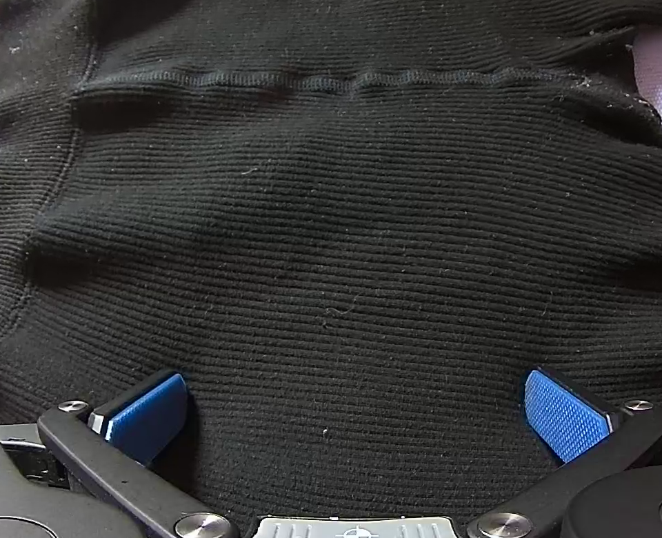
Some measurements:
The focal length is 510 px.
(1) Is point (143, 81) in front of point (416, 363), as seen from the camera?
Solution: nope
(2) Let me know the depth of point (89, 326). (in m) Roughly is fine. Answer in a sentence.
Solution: The camera sees point (89, 326) at a depth of 0.15 m.
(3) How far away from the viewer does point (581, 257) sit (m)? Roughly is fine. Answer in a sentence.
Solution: The image puts point (581, 257) at a depth of 0.14 m.
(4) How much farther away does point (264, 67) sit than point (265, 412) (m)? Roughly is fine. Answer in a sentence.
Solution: Point (264, 67) sits deeper in the scene than point (265, 412), by 0.04 m.
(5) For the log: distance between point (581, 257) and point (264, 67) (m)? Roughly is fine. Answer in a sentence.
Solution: The distance from point (581, 257) to point (264, 67) is 0.13 m.
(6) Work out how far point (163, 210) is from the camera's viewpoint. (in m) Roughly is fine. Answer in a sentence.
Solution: Point (163, 210) appears at a camera distance of 0.16 m.
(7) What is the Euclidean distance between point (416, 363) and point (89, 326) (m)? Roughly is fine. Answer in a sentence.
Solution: As the crow flies, point (416, 363) to point (89, 326) is 0.10 m.
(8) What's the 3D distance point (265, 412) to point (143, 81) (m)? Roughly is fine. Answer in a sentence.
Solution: In the real scene, point (265, 412) and point (143, 81) are separated by 0.13 m, point to point.
